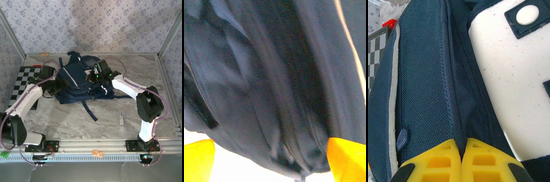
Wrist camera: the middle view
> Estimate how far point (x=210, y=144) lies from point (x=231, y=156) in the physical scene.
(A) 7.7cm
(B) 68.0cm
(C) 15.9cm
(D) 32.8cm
C
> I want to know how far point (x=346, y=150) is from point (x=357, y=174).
1.2cm
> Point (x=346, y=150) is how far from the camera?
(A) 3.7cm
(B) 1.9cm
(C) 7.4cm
C
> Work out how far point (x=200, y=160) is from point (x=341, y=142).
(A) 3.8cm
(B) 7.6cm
B
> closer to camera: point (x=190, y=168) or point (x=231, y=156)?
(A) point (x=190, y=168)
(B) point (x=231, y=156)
A
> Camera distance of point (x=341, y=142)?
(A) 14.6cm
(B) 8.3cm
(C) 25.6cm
B
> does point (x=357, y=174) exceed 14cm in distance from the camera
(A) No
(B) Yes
A
